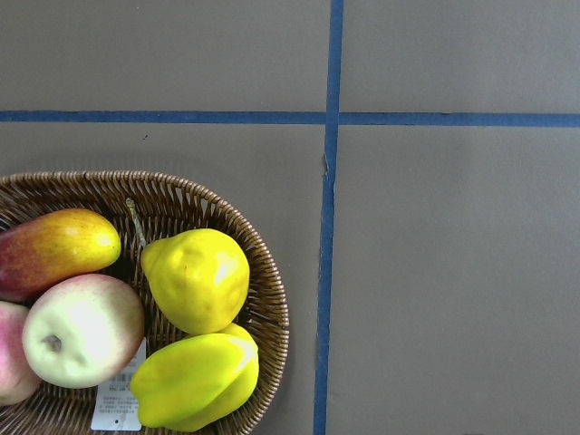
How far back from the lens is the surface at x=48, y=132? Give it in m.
0.370 m
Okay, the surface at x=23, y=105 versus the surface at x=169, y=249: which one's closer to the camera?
the surface at x=169, y=249
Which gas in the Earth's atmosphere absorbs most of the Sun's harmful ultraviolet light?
Ozone absorbs most of the Sun's harmful ultraviolet light.
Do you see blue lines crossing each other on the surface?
Yes, two blue lines cross each other on the surface.
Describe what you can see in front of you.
A brown woven basket holding several pieces of fruit, or realistic copies of fruit, sits at the lower left, partly cut off by the edge of the view. It rests on a grey surface divided by blue lines, and the rest of the surface is mostly empty.
